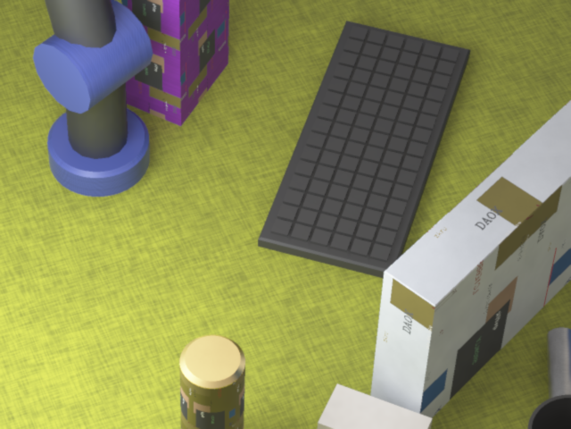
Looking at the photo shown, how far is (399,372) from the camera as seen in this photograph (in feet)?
5.59

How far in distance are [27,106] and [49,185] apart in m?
0.10

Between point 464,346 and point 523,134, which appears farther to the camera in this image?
point 523,134

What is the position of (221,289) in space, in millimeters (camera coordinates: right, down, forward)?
(-58, 68, 1838)

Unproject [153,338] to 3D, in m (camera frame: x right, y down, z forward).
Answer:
(-0.118, 0.110, 1.800)

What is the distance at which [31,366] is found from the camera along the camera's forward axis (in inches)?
69.93

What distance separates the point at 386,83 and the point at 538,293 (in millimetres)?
299

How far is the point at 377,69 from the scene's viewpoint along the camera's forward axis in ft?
6.55

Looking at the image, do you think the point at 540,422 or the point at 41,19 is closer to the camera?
the point at 540,422

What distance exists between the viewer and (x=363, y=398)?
67.69 inches

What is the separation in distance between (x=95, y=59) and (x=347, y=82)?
30.7cm

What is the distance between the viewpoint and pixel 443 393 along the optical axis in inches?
68.64

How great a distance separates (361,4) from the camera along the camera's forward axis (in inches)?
81.91

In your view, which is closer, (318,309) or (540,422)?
(540,422)

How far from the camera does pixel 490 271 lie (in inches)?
65.52

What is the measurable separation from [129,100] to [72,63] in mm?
206

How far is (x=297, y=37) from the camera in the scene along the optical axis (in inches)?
80.56

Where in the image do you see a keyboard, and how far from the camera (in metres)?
(366,150), 1.929 metres
